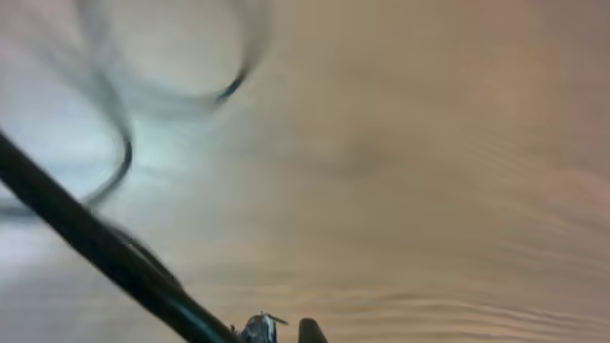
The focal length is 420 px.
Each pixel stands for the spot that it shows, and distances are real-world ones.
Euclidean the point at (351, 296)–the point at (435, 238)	0.100 metres.
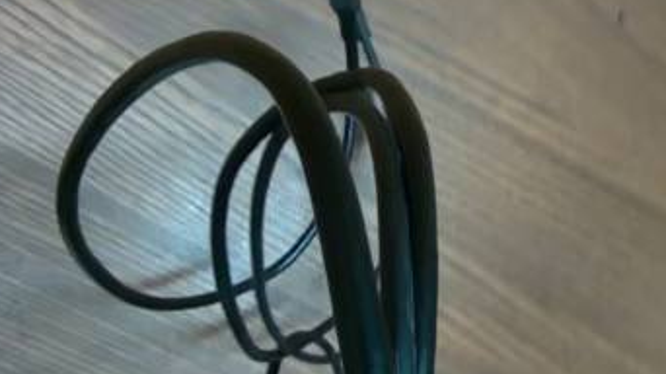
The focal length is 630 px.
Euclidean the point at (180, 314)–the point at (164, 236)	0.040 metres.
